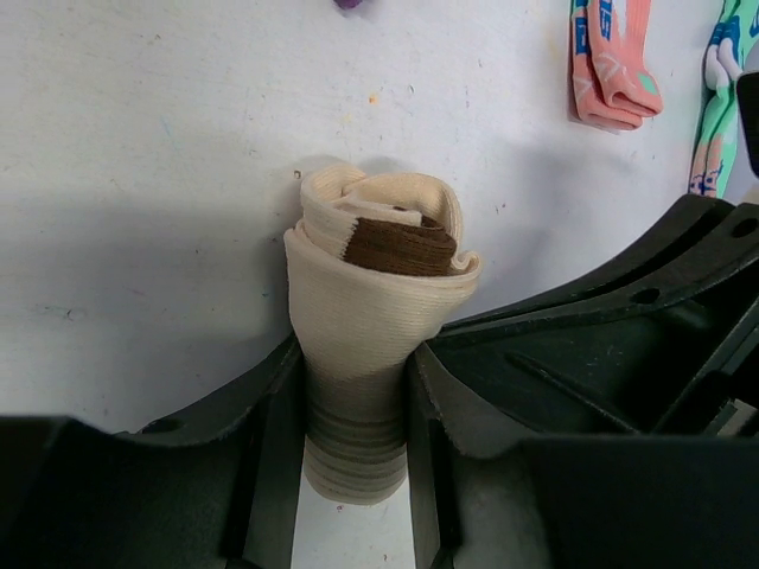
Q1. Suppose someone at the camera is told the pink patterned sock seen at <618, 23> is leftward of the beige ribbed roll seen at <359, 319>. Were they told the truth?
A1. no

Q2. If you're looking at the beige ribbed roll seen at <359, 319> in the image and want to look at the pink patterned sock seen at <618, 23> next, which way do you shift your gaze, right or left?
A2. right

